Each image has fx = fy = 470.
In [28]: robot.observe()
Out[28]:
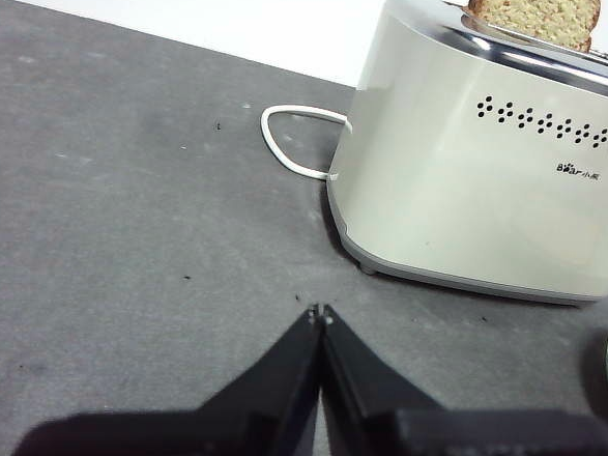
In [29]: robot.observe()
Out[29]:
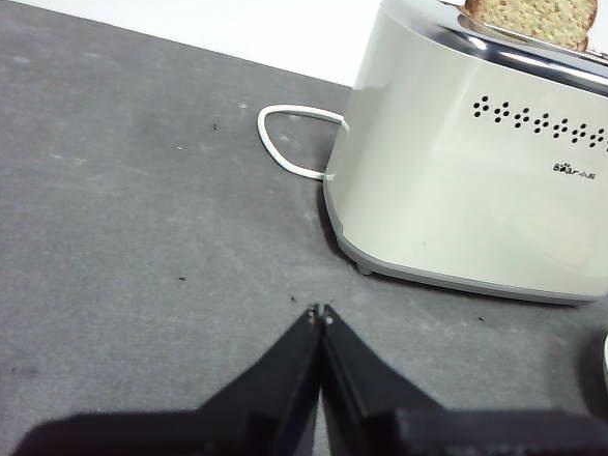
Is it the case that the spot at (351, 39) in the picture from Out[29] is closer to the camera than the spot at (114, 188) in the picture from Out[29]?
no

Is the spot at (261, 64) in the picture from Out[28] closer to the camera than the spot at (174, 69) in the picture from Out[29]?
no

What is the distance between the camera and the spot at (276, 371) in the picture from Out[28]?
around 92 millimetres

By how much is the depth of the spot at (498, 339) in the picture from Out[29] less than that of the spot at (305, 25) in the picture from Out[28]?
385 millimetres

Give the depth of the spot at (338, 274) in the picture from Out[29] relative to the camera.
around 354 millimetres

